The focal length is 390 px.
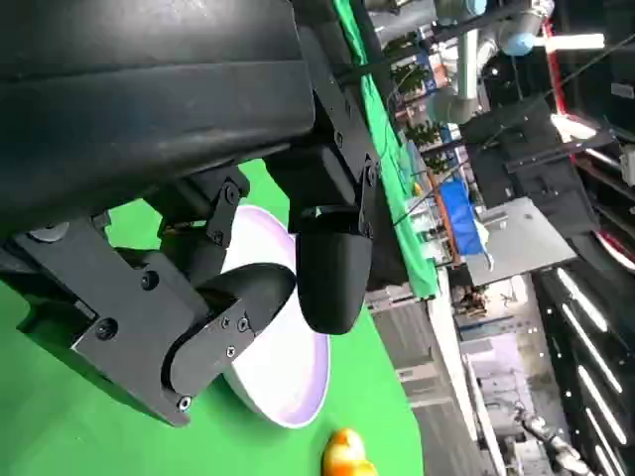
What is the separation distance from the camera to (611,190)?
16.894 feet

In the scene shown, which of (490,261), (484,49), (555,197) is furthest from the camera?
(555,197)

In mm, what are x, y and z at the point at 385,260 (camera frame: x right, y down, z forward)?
(179, 60, 1120)

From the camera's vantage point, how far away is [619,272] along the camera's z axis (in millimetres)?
4443

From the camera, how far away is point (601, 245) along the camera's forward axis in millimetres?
4801

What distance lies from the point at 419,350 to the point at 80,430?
129.2 centimetres

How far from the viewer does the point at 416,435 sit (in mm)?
749

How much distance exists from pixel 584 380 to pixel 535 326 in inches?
34.22

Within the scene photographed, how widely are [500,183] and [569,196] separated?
1.191ft

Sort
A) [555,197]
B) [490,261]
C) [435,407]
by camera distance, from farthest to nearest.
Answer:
1. [555,197]
2. [435,407]
3. [490,261]

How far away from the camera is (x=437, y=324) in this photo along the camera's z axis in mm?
1343

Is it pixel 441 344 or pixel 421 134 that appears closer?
pixel 441 344

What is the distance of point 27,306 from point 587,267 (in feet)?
18.699

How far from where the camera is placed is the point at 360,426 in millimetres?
509

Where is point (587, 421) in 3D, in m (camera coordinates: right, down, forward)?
(3.508, 2.428, 5.111)

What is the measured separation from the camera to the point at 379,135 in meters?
1.063

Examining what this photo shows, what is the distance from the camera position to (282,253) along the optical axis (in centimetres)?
42.3

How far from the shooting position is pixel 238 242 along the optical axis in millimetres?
361

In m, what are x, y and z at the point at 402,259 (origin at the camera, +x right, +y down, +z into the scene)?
(0.226, 0.057, 1.114)

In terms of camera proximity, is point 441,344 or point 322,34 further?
point 441,344

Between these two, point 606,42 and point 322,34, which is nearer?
point 322,34

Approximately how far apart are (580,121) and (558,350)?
3.219m

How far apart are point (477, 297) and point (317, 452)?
6148 millimetres
